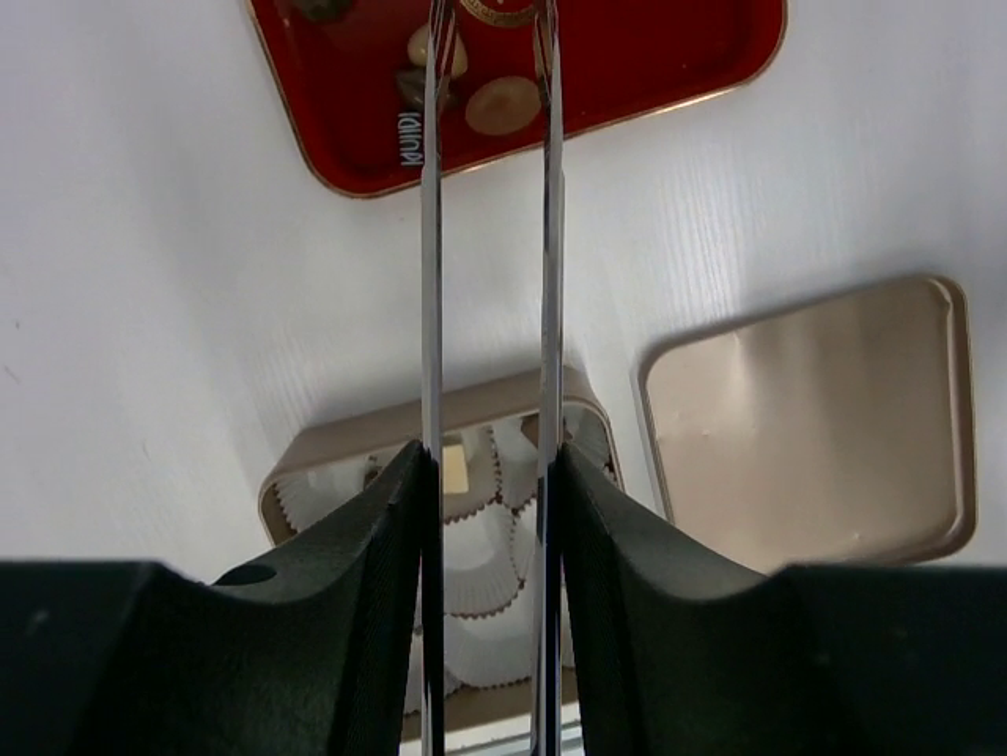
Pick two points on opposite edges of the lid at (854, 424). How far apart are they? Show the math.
Physical size: about 19.6 cm
Edge pixels: (651, 445), (971, 413)
Apparent size = sqrt((971 - 651)^2 + (445 - 413)^2) = 322 px
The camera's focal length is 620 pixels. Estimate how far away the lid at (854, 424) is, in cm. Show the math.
Distance from the camera = focal length * physical size / apparent size = 620 * 19.6 / 322 = 37.7 cm
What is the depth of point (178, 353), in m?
0.345
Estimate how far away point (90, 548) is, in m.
0.378
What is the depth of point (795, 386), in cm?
36.4
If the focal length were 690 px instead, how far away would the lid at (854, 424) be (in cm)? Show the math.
Distance from the camera = focal length * physical size / apparent size = 690 * 19.6 / 322 = 42.0 cm
